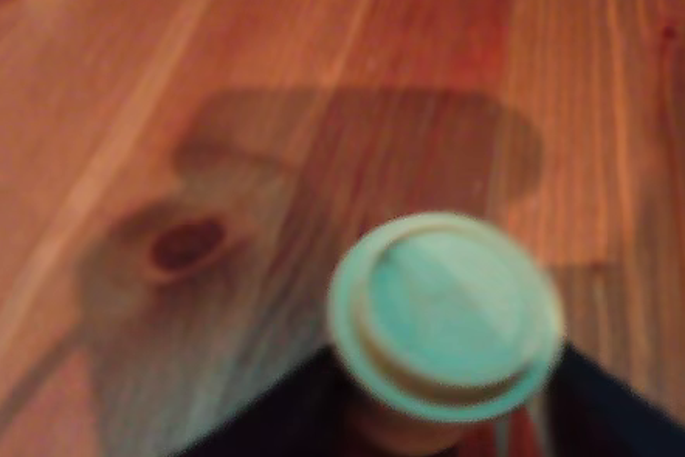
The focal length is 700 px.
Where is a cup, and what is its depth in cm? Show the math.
Pixel: (445, 316)
Edge pixels: (420, 215), (470, 426)
Apparent span = sqrt((470 - 420)^2 + (426 - 215)^2) = 217 px
Actual span ≈ 3.3 cm
Distance from the camera = focal length * actual span / apparent span = 700 * 3.3 / 217 = 10.6 cm
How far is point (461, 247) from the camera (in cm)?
11.1
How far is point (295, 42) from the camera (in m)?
0.199
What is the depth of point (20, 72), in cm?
17.5
